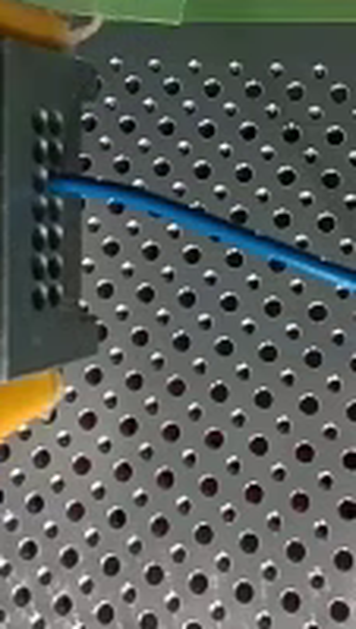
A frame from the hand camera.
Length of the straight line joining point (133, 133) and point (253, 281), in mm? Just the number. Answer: 92
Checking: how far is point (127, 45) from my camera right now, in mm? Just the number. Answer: 452
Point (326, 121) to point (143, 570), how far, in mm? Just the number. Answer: 216
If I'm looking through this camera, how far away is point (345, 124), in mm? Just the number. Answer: 421
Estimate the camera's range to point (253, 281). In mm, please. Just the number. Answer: 432
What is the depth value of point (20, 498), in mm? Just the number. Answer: 452
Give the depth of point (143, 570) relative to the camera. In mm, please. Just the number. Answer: 434
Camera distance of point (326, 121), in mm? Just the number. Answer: 423
